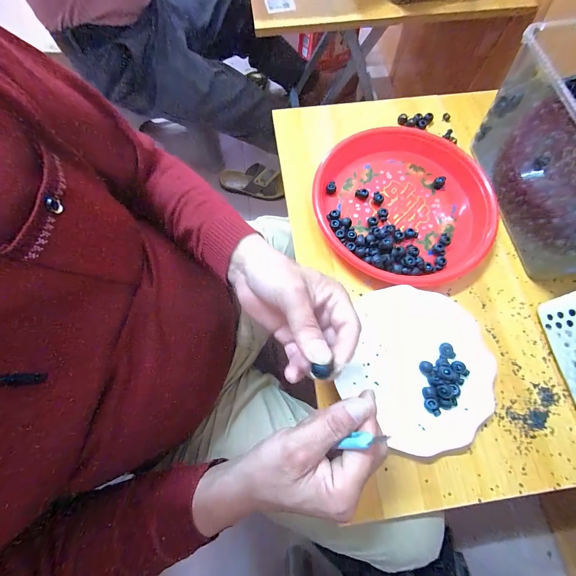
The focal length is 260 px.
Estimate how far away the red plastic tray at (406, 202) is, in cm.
38.4
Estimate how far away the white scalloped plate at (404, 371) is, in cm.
31.7
